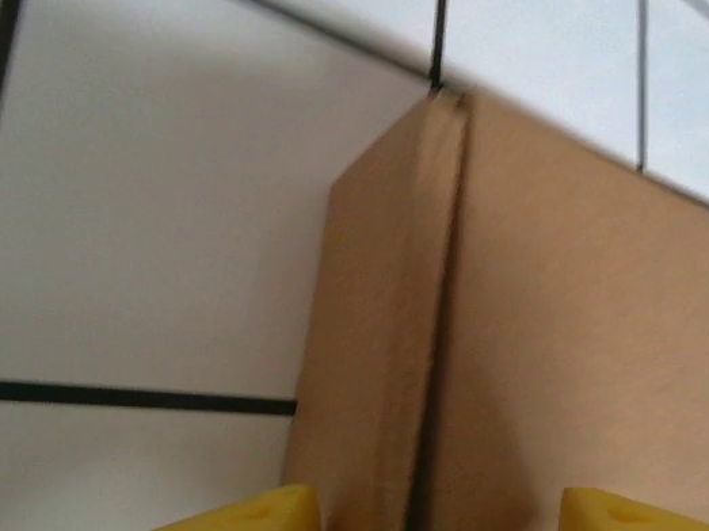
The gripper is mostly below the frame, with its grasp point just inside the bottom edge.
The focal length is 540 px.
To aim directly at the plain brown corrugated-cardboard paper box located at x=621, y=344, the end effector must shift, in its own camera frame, up.
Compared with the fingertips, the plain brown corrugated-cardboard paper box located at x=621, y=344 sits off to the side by 0.039 meters right.
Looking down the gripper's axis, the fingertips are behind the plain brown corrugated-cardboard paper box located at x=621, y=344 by 0.031 meters.
